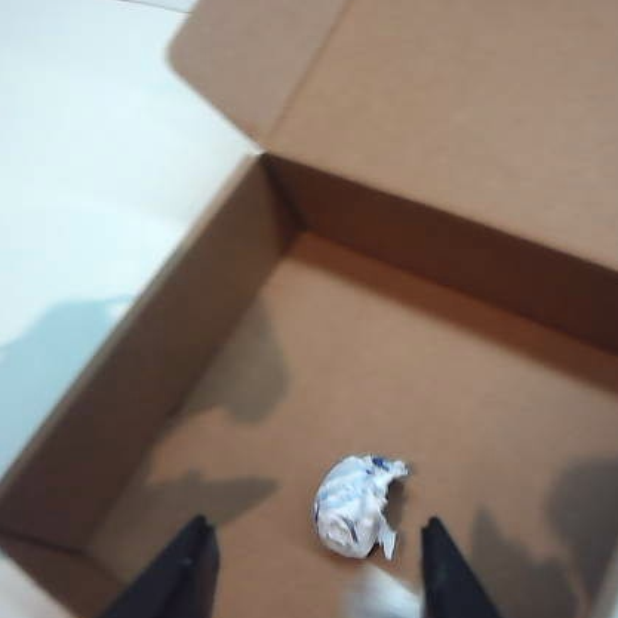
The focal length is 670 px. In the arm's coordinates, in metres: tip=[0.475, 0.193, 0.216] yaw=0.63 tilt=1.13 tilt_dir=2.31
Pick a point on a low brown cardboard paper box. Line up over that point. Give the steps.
Low brown cardboard paper box: at (544, 143)
Going straight down, the gripper lands: below the image
Offset right in the image ≈ 0.046 m
Offset up in the image ≈ 0.170 m
Image right, in the arm's axes = (cos(yaw), sin(yaw)) = (cos(0.63), sin(0.63)) = (0.808, 0.589)
Image up, in the arm's axes = (-sin(yaw), cos(yaw)) = (-0.589, 0.808)
Move = offset right × image right + offset up × image up = 0.046 × (0.808, 0.589) + 0.170 × (-0.589, 0.808) = (-0.063, 0.164) m
Goal = tip + move = (0.475, 0.193) + (-0.063, 0.164) = (0.412, 0.357) m
Length of the move = √((-0.063)² + 0.164²) = 0.176 m
Lined up already (within 0.02 m)? 0.176 ≥ 0.02, so no
